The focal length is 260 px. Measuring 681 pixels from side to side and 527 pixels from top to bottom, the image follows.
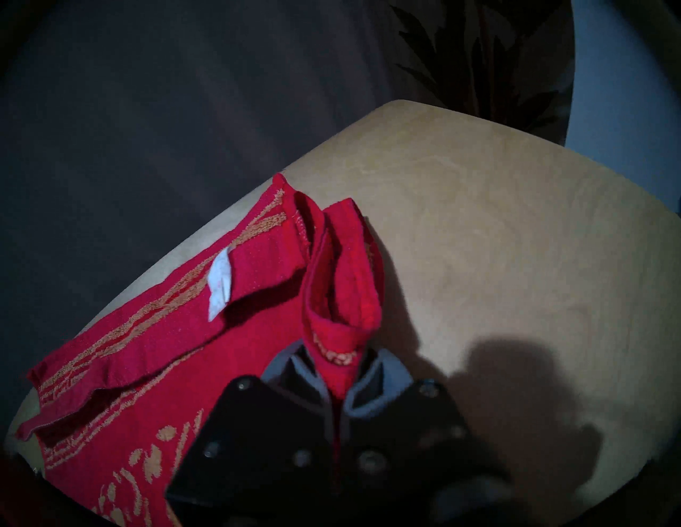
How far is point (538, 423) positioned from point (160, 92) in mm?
834

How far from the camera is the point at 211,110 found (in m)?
0.624

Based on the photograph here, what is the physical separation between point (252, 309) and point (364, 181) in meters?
0.145

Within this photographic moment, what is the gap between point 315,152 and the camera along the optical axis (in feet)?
0.937

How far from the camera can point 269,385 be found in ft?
0.248

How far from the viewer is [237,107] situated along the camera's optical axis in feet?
2.137

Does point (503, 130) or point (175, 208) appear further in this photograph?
point (175, 208)

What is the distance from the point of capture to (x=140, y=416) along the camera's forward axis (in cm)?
14.0

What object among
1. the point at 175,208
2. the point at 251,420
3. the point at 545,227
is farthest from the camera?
the point at 175,208

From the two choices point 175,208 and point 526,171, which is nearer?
point 526,171

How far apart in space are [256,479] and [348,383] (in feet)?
0.147

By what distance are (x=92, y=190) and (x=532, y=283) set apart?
0.897m

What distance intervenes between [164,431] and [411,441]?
0.151m

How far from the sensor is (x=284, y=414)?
0.213 feet

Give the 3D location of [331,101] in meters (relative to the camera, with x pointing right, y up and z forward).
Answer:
(-0.017, 0.494, 0.761)

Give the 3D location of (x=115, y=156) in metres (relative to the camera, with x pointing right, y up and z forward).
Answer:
(-0.565, 0.270, 0.565)

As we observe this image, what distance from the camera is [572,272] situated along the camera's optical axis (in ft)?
0.403

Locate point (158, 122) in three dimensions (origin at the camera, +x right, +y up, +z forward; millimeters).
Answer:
(-449, 351, 576)

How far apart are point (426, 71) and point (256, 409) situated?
968 mm

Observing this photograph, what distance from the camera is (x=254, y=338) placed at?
0.463 ft

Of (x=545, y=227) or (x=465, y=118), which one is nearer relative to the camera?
(x=545, y=227)

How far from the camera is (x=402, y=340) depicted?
0.136 metres

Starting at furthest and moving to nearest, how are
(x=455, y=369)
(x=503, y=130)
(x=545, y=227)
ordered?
(x=503, y=130)
(x=545, y=227)
(x=455, y=369)
